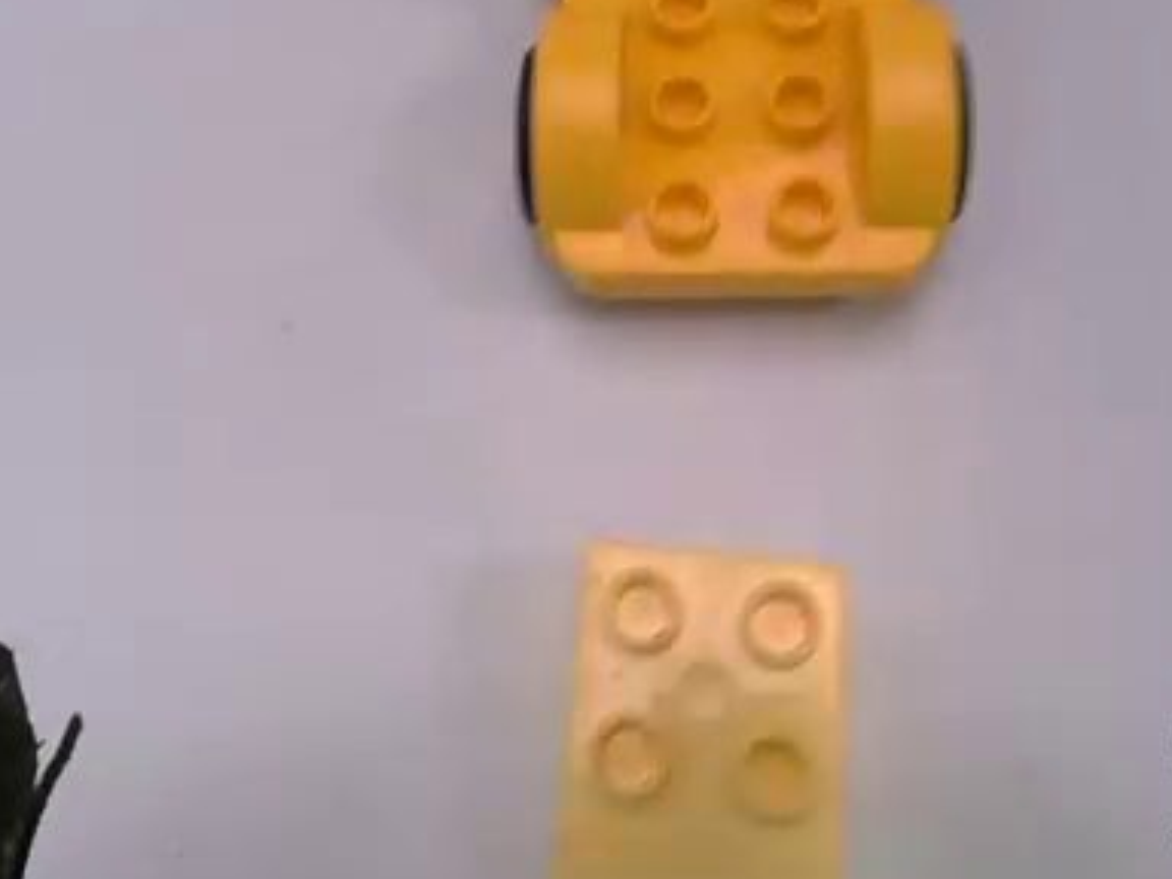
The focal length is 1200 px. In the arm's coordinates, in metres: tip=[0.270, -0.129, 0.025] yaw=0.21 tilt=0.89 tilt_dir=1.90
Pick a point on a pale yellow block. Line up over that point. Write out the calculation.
Pale yellow block: at (700, 859)
Spot straight below the gripper: (663, 745)
Error right in the image ≈ 0.004 m
Error up in the image ≈ -0.012 m
Image right, in the arm's axes = (cos(yaw), sin(yaw)) = (cos(0.21), sin(0.21)) = (0.978, 0.208)
Image up, in the arm's axes = (-sin(yaw), cos(yaw)) = (-0.208, 0.978)
Move = error right × image right + error up × image up = 0.004 × (0.978, 0.208) + (-0.012) × (-0.208, 0.978) = (0.006, -0.011) m
Goal = tip + move = (0.270, -0.129) + (0.006, -0.011) = (0.276, -0.140) m
Distance to move = √(0.006² + (-0.011)²) = 0.013 m
Already lined up (within 0.02 m)? 0.013 < 0.02, so yes
